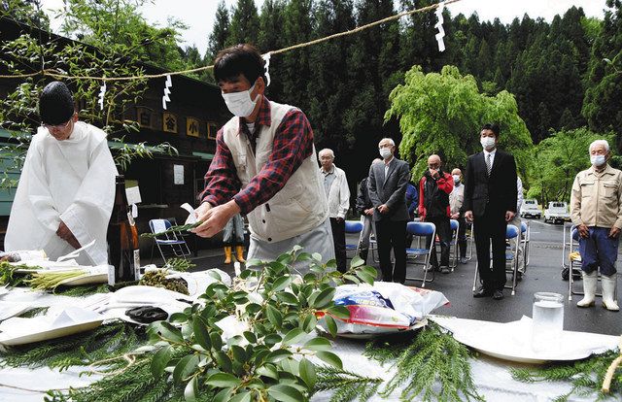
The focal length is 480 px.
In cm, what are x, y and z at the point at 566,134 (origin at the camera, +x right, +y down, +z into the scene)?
(2007, -524, 3812)

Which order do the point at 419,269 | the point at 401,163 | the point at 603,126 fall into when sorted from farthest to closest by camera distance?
1. the point at 603,126
2. the point at 419,269
3. the point at 401,163

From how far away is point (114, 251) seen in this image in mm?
1940

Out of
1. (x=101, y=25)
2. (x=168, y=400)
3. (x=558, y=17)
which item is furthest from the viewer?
(x=558, y=17)

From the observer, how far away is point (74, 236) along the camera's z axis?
9.07 ft

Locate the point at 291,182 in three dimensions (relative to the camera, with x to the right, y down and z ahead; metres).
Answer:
(-0.09, -0.08, 2.08)

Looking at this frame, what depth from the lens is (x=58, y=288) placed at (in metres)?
1.89

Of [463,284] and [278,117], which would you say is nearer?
[278,117]

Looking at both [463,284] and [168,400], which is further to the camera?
[463,284]

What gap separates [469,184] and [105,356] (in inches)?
222

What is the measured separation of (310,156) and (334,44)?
24313mm

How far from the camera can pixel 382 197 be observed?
6.87m

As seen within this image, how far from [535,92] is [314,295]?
176 feet

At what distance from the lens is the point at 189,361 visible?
76cm

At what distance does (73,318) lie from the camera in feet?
3.92

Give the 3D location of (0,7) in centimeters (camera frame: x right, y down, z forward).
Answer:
(-290, -181, 453)

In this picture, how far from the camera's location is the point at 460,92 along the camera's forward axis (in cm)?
2066

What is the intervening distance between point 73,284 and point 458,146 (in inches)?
827

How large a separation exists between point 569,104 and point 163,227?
47.3 m

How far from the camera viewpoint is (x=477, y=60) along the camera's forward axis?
48969 mm

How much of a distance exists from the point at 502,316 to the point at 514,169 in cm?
180

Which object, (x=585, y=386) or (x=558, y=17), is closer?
(x=585, y=386)

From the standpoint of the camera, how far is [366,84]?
24.8m
